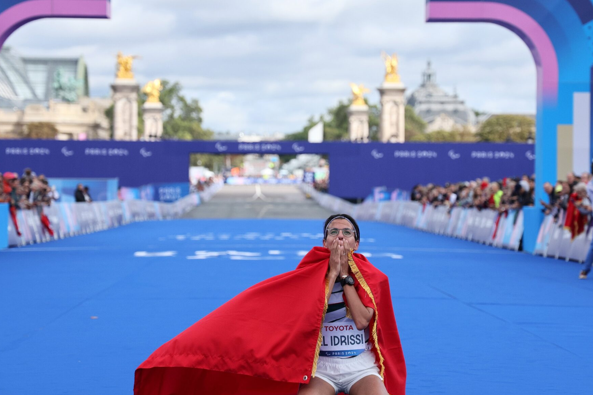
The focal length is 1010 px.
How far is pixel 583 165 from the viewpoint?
77.3ft

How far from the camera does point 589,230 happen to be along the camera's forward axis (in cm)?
1999

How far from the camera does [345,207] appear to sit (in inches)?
2209

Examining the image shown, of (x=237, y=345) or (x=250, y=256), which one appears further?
(x=250, y=256)

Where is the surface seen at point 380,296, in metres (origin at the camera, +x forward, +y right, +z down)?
(5.85, 0.48, 0.57)

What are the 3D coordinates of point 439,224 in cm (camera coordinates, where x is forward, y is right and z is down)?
(3600, 511, 96)

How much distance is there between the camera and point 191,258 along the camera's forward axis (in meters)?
20.8

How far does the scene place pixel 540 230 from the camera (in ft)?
78.0

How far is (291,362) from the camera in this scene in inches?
223

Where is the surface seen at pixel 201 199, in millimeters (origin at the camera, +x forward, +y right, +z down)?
(76806, -7191, 162)

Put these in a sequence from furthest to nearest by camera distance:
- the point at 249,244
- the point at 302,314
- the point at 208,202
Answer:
the point at 208,202
the point at 249,244
the point at 302,314

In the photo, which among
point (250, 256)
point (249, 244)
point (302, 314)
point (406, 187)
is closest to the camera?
point (302, 314)

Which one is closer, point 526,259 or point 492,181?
point 526,259

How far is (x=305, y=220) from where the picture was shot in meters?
47.9

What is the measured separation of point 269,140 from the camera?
70.5 meters

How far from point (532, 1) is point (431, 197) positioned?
16148mm

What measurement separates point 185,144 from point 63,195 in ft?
81.0

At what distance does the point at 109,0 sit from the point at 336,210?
37517 millimetres

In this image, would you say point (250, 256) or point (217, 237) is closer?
point (250, 256)

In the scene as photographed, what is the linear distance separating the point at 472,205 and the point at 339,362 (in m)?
26.1

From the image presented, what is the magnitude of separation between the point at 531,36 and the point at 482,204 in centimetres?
717

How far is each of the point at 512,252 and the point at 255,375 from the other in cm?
1939

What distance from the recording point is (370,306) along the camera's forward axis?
5771 millimetres
